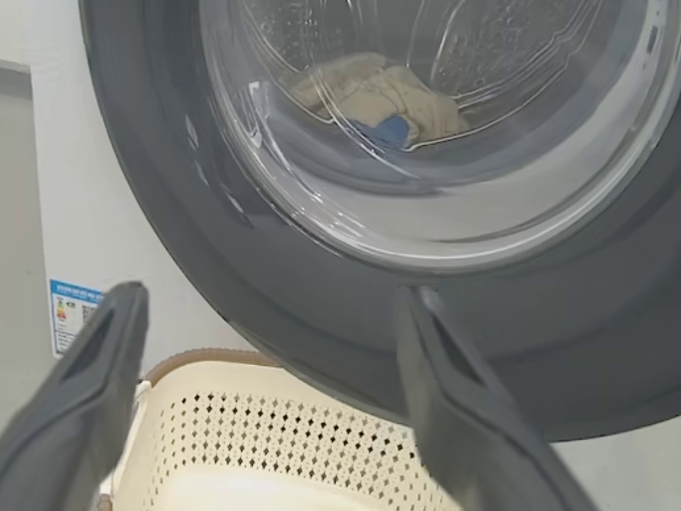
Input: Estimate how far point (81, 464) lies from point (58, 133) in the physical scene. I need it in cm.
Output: 50.0 cm
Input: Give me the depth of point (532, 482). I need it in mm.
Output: 72 mm
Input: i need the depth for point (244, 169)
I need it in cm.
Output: 49.0 cm
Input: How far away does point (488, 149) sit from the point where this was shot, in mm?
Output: 500 mm
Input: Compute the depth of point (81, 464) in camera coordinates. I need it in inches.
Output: 3.0 in
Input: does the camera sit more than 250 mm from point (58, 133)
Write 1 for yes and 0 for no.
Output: 1
